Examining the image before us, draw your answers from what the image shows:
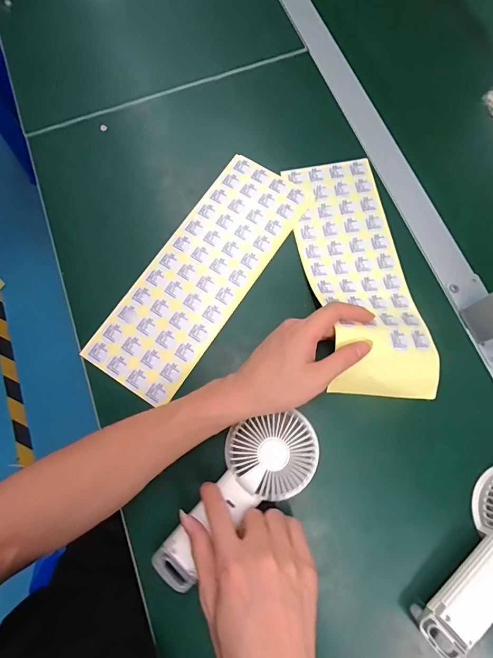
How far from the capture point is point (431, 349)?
0.356 m

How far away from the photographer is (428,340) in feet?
1.186

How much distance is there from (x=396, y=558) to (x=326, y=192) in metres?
0.392

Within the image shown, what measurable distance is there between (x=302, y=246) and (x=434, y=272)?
14.9 cm

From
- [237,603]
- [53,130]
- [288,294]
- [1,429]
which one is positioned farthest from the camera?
[1,429]

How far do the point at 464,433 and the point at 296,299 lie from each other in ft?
0.701

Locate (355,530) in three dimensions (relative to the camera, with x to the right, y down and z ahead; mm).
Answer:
(102, 190, 337)

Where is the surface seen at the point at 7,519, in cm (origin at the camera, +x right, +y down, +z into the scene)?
(-18.9, 15.1, 28.4)

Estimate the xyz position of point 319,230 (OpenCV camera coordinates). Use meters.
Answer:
(0.086, -0.115, 0.422)

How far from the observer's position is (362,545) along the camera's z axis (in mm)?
335

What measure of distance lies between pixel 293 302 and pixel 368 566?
0.861ft

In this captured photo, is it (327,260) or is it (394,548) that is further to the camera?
(327,260)

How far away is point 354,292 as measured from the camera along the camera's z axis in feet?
1.277

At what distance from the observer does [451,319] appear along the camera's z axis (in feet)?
1.261

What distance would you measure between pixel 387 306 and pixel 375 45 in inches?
30.77

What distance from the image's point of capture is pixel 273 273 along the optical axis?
1.336 feet

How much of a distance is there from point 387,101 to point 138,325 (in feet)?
2.563

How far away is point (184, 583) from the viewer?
311mm

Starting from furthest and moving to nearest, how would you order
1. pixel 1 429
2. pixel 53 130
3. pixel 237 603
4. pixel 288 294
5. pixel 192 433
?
pixel 1 429
pixel 53 130
pixel 288 294
pixel 192 433
pixel 237 603

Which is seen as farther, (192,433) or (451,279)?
(451,279)

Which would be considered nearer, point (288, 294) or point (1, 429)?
point (288, 294)

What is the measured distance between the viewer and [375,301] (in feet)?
1.270

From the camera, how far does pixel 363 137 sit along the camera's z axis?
446mm
